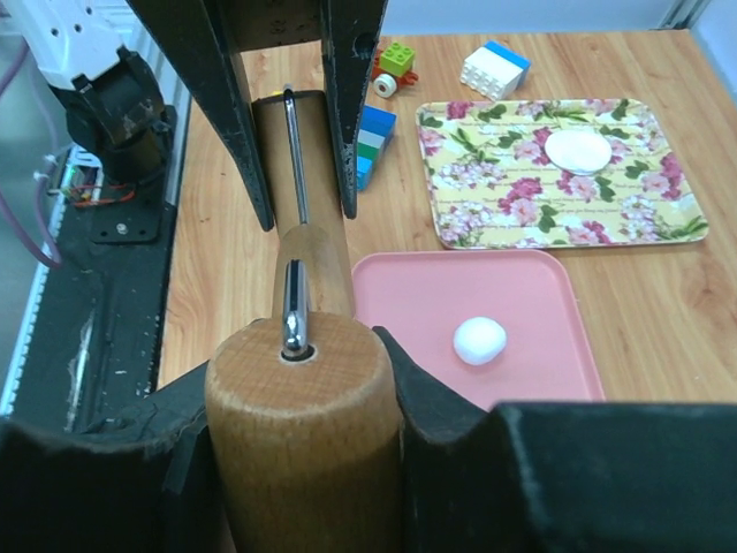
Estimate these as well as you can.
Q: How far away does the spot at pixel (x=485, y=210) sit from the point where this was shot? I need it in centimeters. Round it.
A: About 55 centimeters.
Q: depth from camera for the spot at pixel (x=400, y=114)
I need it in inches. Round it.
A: About 24 inches.
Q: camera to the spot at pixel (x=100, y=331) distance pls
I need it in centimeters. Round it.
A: About 45 centimeters.
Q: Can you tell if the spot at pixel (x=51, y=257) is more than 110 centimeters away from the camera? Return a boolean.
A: False
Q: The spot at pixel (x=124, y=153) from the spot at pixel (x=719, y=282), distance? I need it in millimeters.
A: About 625 millimeters.
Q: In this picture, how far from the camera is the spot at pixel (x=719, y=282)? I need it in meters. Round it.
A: About 0.53 meters.
